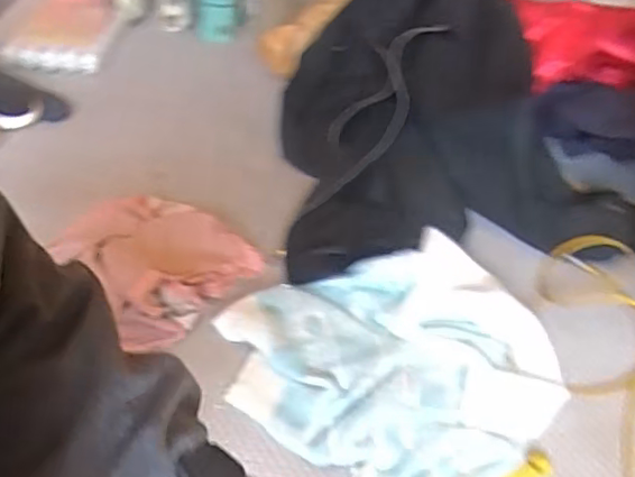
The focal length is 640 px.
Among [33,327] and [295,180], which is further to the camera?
[295,180]

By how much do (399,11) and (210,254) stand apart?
71.8 cm

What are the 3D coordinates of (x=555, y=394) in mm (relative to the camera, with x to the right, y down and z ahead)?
(304, 196, 871)

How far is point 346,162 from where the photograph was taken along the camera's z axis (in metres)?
1.12

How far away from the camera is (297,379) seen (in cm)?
86.7

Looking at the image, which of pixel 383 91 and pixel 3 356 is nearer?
pixel 3 356

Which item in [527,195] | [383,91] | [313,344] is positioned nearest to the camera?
[313,344]

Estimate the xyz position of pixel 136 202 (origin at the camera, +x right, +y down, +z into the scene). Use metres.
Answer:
(-0.314, -0.063, 1.102)

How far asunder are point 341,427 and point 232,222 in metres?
0.39

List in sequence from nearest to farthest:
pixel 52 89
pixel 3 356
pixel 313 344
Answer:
pixel 3 356, pixel 313 344, pixel 52 89

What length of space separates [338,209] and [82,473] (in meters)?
0.77

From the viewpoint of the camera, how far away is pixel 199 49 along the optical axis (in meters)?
1.55

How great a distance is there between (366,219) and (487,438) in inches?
14.77

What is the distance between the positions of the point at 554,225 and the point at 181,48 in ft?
3.31

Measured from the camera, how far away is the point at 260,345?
905mm

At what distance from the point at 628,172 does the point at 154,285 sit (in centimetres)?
91.5

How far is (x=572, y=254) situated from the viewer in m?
1.05

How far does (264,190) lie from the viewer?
1.21m

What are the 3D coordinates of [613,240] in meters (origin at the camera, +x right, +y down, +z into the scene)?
(0.463, 0.000, 1.040)

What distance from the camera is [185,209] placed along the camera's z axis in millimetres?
1068

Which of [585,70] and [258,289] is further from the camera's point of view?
[585,70]

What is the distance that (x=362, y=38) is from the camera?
134.4cm

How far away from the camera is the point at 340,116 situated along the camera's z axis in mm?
1185
